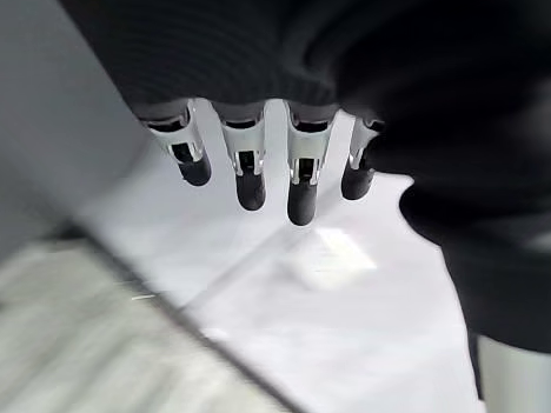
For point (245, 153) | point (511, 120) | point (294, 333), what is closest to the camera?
point (511, 120)

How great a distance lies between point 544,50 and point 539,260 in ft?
0.117

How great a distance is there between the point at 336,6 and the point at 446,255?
0.052 meters

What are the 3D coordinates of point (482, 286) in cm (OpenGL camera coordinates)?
(4.3, -1.7, -7.4)

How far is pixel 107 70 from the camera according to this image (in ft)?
0.274

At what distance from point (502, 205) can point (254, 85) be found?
0.053 metres

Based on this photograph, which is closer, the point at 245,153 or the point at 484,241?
the point at 484,241

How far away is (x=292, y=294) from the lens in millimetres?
697

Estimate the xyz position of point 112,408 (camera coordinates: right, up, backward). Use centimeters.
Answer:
(-28.7, -35.6, -61.9)

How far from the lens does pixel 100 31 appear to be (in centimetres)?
7.3

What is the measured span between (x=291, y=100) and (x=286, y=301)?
656 mm

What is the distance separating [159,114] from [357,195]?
0.325 ft

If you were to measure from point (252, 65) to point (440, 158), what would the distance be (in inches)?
1.56

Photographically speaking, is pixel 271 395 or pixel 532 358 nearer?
pixel 532 358

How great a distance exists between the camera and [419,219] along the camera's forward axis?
77 mm

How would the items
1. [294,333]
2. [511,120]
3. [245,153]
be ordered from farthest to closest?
[294,333], [245,153], [511,120]

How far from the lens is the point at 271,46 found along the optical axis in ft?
0.232

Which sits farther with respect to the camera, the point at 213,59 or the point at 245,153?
the point at 245,153

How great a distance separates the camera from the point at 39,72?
0.763 ft

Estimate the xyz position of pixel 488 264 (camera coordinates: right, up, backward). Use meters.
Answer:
(0.041, -0.011, -0.070)

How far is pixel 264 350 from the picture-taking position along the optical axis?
0.770 m

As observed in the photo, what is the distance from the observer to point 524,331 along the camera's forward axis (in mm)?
72

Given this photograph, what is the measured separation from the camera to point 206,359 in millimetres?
772
